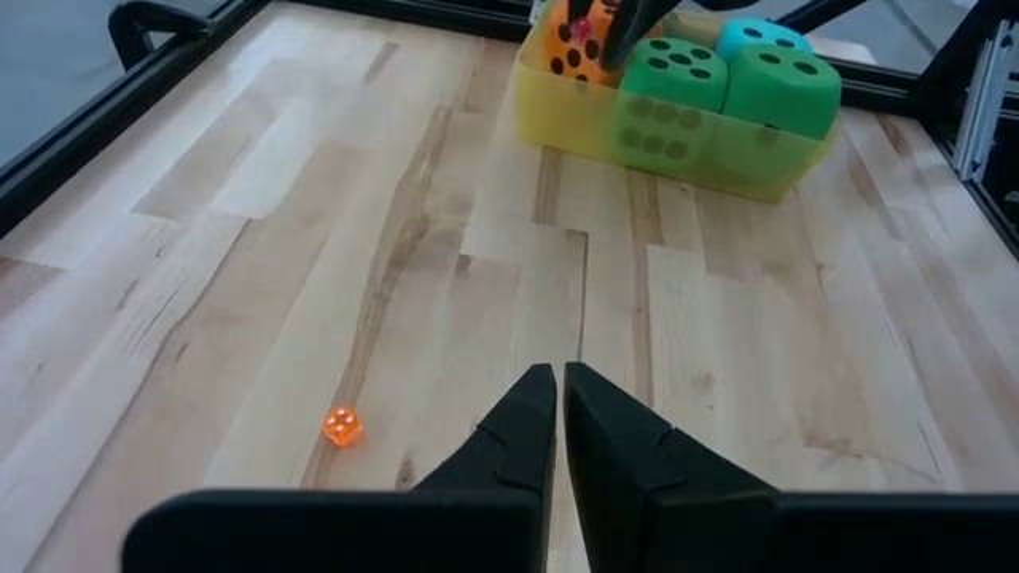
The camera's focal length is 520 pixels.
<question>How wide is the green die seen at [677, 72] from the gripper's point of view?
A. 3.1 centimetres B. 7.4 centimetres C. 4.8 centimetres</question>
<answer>B</answer>
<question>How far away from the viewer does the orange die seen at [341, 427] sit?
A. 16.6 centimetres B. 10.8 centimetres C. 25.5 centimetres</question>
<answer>C</answer>
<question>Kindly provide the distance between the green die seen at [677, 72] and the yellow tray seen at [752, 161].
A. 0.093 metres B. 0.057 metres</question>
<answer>A</answer>
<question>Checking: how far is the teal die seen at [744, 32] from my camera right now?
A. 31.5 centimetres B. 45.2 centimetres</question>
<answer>B</answer>
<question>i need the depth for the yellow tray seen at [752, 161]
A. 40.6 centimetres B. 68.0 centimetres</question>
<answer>A</answer>
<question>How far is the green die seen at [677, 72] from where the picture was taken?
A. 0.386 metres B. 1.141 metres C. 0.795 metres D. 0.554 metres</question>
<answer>A</answer>
